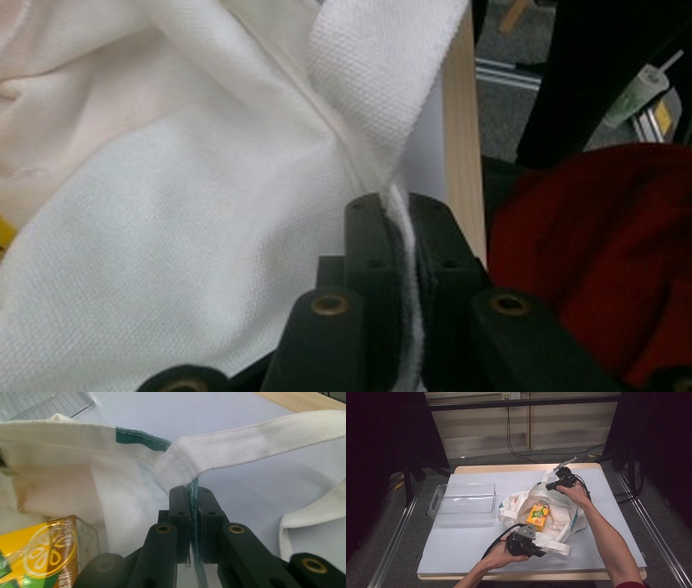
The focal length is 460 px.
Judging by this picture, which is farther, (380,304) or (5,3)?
(5,3)

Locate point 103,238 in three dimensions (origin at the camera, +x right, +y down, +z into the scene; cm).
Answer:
(-6.5, 1.1, 12.2)

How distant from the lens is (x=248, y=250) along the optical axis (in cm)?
13.1

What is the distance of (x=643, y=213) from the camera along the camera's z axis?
0.797 ft

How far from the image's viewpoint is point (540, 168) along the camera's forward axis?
42.8cm

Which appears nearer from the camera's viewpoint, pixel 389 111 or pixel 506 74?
pixel 389 111

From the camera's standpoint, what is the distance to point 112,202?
13.0 cm

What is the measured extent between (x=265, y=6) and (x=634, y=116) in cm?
126.3

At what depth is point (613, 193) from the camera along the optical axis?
0.26 m

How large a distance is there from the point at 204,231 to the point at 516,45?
1386 mm

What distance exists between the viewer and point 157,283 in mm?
124

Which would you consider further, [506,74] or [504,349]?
[506,74]

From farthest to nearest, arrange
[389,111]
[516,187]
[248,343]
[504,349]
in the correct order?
[516,187]
[248,343]
[389,111]
[504,349]

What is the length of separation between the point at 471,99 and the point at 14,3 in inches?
7.67

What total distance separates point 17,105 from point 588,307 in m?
0.26

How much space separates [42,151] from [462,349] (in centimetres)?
15.5

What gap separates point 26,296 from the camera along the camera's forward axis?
0.331 feet

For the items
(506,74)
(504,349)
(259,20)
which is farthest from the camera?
(506,74)

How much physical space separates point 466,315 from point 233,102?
120mm

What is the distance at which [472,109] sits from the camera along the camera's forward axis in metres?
0.23

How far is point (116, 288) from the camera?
0.385 ft

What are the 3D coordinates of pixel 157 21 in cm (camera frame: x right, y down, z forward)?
(-6.2, -5.7, 15.1)

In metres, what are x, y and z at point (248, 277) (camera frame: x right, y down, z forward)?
(-0.027, 0.023, 0.126)
